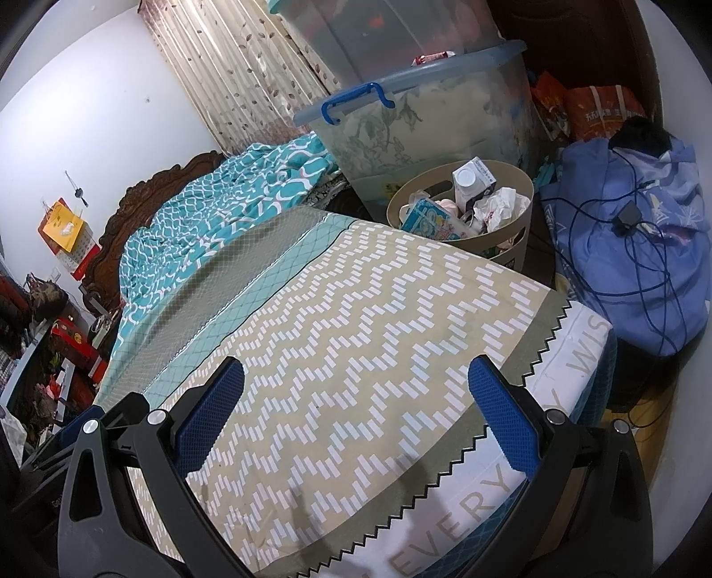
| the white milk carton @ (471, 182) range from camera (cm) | 30.9 |
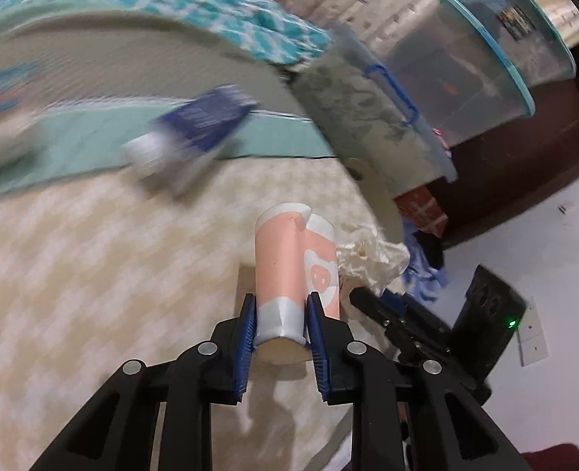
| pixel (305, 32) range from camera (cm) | 62.7 |
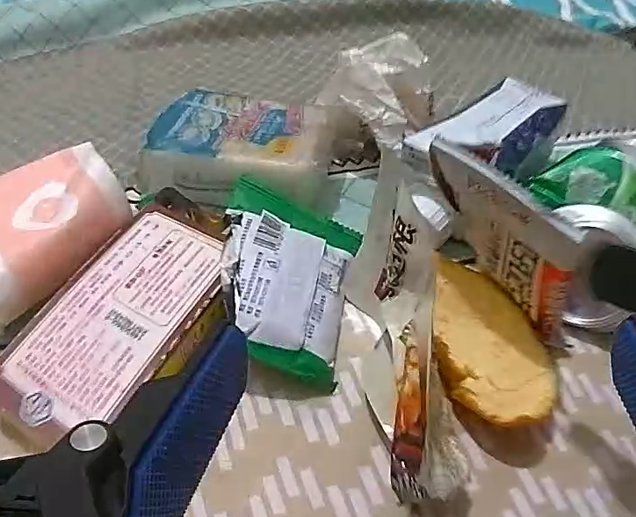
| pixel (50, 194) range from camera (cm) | 22.3 |
